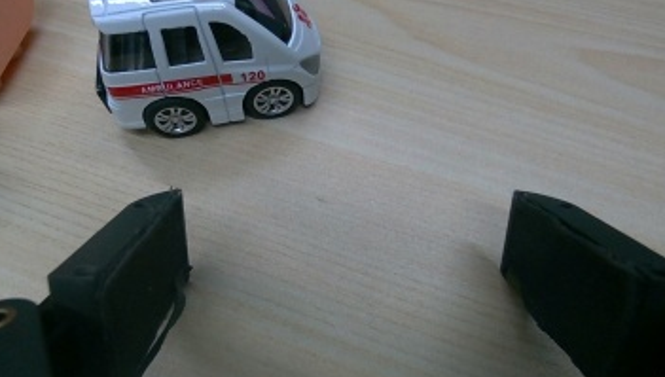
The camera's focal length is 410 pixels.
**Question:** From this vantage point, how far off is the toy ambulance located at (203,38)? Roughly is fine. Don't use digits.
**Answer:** ten centimetres

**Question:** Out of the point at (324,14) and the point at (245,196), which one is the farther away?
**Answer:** the point at (324,14)

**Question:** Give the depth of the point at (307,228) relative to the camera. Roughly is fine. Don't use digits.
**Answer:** eleven centimetres

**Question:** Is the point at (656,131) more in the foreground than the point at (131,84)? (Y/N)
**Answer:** N

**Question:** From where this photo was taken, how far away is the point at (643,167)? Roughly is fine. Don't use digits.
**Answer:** twelve centimetres

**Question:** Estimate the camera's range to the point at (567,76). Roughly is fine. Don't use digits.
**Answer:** fourteen centimetres

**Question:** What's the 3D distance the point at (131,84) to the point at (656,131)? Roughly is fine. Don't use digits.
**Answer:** fifteen centimetres

